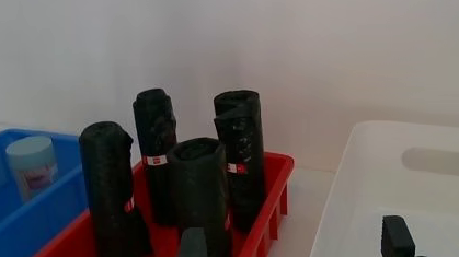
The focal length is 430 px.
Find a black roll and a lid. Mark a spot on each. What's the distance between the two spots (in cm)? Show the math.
Black roll: pixel (196, 160), depth ≈ 32.6 cm
Lid: pixel (31, 152), depth ≈ 50.3 cm
Gap in the image plane ≈ 23.1 cm
Depth gap = 50.3 - 32.6 = 17.7 cm
Total distance = sqrt(gap in the image plane^2 + depth gap^2) = sqrt(23.1^2 + 17.7^2) = 29.1 cm
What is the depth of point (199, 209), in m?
0.339
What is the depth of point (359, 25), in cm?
52.6
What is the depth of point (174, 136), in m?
0.470
